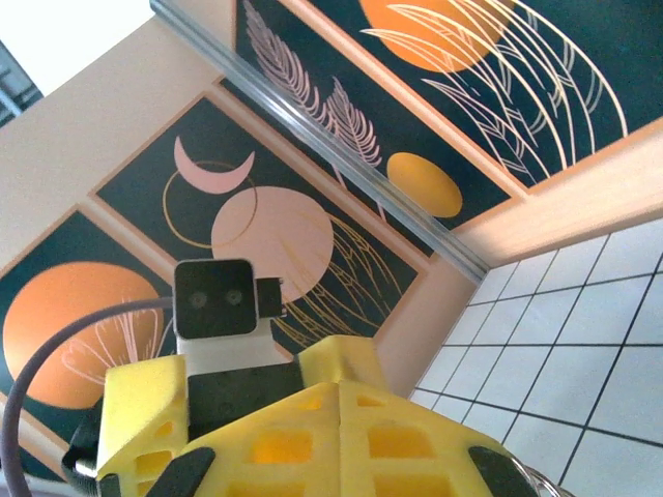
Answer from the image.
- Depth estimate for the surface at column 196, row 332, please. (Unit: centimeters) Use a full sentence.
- The distance from the camera to the surface at column 196, row 332 is 20.8 cm.
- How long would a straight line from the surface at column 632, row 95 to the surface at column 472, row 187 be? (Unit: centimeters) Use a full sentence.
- As the crow flies, the surface at column 632, row 95 to the surface at column 472, row 187 is 30.6 cm.
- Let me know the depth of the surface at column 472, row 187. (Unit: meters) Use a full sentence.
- From the viewpoint of this photo, the surface at column 472, row 187 is 0.744 m away.
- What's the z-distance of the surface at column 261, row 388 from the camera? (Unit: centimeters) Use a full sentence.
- The distance between the lens and the surface at column 261, row 388 is 19.4 cm.
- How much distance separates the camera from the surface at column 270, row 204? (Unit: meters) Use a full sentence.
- The surface at column 270, row 204 appears at a camera distance of 0.866 m.
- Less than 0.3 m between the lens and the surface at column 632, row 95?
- No.
